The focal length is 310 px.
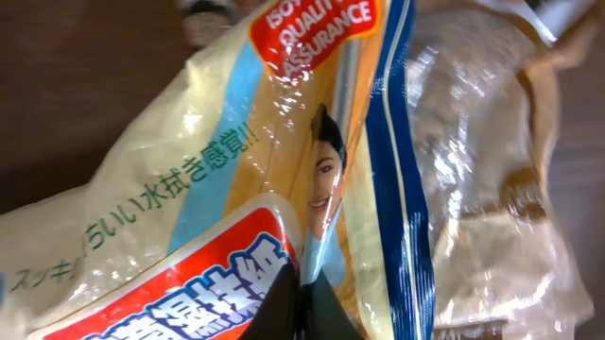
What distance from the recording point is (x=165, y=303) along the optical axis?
111 millimetres

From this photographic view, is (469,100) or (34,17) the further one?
(469,100)

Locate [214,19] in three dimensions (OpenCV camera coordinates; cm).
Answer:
(-3.7, -6.3, 12.7)

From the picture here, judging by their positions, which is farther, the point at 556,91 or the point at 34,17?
the point at 556,91

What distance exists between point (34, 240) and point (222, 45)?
0.109 meters

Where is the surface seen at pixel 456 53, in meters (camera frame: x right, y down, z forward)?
(0.071, -0.054, 0.141)

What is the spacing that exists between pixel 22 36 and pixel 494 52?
20.4cm

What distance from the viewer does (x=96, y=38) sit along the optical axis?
125 millimetres

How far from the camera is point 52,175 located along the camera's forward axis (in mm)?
136

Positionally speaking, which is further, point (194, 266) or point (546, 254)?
point (546, 254)

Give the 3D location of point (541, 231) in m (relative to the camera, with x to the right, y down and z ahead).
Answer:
(0.133, 0.034, 0.170)

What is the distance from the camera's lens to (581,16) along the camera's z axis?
0.147 meters

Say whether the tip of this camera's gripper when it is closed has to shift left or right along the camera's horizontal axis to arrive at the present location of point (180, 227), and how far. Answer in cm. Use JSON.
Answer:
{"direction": "left", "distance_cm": 4.3}

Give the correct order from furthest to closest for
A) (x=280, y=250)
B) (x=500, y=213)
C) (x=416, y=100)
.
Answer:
1. (x=500, y=213)
2. (x=416, y=100)
3. (x=280, y=250)

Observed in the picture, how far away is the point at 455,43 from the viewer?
5.52 inches

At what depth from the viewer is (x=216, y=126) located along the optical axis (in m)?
0.110

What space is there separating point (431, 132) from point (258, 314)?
0.396 ft

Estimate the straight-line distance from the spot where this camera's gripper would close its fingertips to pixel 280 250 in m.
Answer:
0.014

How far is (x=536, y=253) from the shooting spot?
171 millimetres

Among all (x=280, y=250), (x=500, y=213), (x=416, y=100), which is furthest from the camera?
(x=500, y=213)

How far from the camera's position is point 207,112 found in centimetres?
11.0

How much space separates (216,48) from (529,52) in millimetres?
146

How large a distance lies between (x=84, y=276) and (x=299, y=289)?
8.6 centimetres

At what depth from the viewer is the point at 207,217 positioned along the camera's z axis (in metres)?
0.110

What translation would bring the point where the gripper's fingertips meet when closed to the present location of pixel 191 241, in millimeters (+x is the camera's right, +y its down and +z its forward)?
(-39, -8, 14)

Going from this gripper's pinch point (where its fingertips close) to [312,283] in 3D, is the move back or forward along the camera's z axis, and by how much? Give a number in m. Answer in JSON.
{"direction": "back", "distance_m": 0.019}

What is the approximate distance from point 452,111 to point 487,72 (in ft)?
0.079
